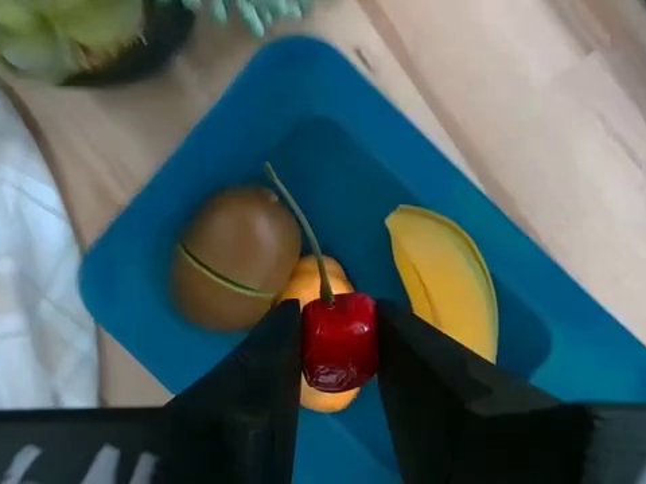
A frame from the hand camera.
In this image, the depth of point (339,170) is roughly 209 millimetres.
In this image, the depth of point (2,305) is roughly 199 millimetres.
In this image, the depth of the small red cherry at (341,340) is roughly 93 millimetres.
In this image, the depth of the yellow banana at (442,274) is roughly 180 millimetres.
